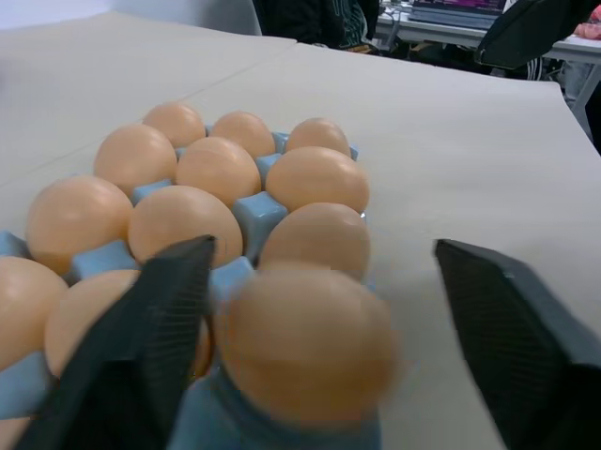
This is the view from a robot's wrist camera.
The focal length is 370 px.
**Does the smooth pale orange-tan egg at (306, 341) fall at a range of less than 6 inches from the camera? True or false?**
True

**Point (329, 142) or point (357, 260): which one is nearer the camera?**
Point (357, 260) is nearer the lens.

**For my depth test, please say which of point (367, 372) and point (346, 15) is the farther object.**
Point (346, 15) is further away.

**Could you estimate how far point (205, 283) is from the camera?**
Estimated at 3.6 inches.

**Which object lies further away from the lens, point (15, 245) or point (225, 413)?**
The farther one is point (15, 245).

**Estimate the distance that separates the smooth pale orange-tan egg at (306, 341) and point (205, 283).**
roughly 1.1 inches

